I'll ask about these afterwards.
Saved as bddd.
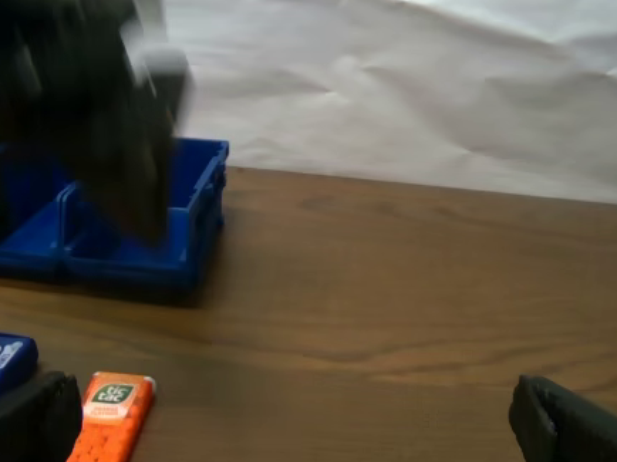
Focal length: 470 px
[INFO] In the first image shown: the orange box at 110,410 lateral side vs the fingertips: Left
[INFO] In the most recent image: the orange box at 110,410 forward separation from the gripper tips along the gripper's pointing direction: 10.8 centimeters
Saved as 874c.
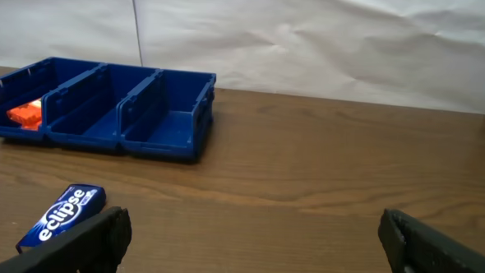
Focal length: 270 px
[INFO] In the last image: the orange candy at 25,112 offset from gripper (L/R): Left by 33.2 centimeters
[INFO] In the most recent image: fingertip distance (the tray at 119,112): 30.4 centimeters
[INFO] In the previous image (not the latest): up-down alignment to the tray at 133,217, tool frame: Up by 0.2 centimeters
